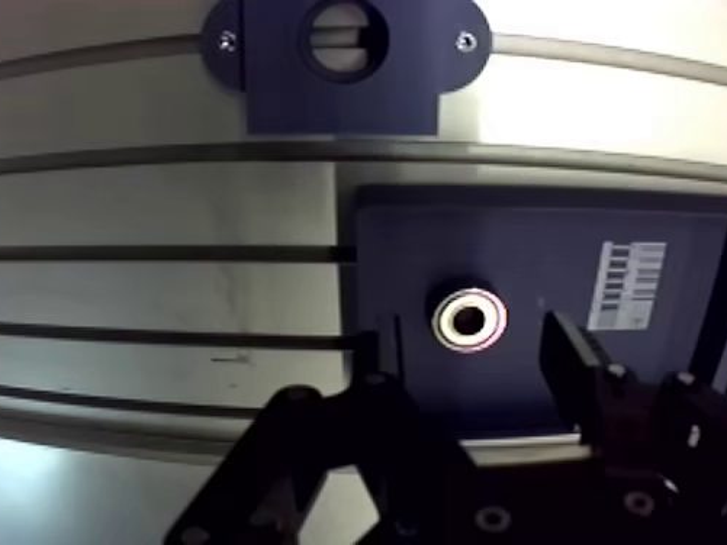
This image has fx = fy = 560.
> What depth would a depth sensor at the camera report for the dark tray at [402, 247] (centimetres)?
25.0 cm
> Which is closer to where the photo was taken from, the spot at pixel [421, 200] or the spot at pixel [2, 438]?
the spot at pixel [421, 200]
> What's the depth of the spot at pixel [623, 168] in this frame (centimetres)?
24.3 cm
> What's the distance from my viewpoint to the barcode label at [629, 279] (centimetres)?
25.6 cm
